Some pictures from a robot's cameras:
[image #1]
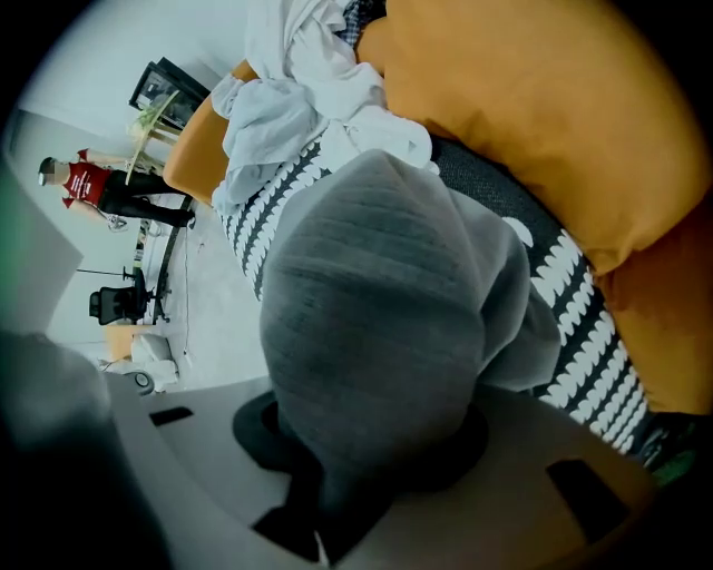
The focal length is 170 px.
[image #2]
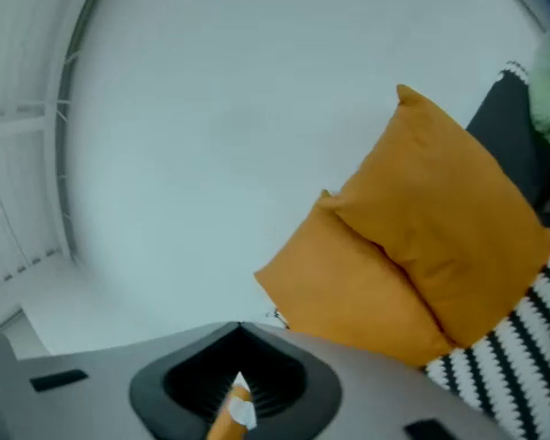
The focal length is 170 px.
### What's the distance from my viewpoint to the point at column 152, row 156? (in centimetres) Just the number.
64.9

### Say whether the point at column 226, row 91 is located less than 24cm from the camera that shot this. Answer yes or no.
No

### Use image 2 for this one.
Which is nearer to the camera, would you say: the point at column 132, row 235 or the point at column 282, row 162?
point at column 282, row 162

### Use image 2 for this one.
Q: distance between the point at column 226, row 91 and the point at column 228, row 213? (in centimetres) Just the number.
44.9

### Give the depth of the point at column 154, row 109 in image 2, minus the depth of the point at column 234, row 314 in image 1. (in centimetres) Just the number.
-17.9

